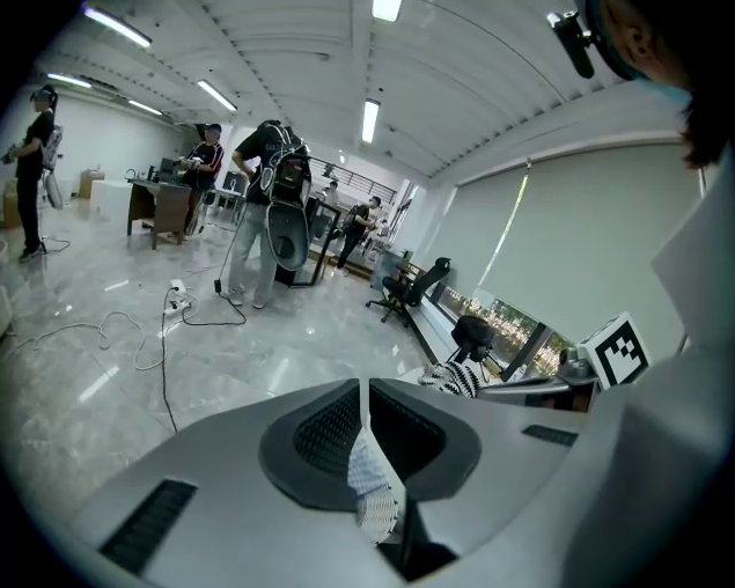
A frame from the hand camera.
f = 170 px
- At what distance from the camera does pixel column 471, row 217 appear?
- 222 cm
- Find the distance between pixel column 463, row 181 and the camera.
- 255 cm
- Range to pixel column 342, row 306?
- 211 cm
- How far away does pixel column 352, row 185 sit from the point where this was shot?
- 466 cm
